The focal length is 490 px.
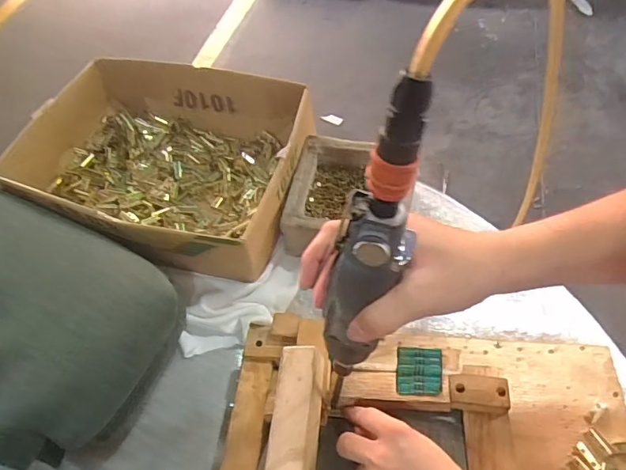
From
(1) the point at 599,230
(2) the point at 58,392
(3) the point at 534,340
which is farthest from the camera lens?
(3) the point at 534,340

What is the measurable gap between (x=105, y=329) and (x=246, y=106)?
410 millimetres

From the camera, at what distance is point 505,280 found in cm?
34.0

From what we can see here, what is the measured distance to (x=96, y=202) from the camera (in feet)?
2.368

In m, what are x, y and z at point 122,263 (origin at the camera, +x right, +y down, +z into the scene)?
(-0.216, 0.033, 0.553)

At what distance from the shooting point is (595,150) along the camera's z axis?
1838 millimetres

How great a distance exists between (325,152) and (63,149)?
1.391ft

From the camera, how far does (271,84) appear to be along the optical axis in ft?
2.335

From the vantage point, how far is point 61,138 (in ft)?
2.548

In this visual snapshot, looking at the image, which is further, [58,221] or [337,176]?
[337,176]

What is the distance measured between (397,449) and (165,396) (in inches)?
11.93

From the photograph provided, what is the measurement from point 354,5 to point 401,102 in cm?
253.7

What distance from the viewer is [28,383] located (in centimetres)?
48.5

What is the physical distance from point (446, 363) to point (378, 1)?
242.4 centimetres

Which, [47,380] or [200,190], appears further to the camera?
[200,190]

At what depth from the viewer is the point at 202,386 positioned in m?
0.596

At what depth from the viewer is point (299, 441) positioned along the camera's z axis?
42.5 centimetres

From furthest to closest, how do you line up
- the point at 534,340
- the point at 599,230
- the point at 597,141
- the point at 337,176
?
the point at 597,141
the point at 337,176
the point at 534,340
the point at 599,230

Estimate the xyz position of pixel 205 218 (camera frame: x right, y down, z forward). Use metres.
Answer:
(-0.157, -0.024, 0.713)

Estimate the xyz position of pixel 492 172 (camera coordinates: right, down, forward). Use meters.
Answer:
(0.647, -0.227, 1.758)

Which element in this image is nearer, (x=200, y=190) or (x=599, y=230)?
(x=599, y=230)

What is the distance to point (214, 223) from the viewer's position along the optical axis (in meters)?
0.701

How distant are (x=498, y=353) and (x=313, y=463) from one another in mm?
270
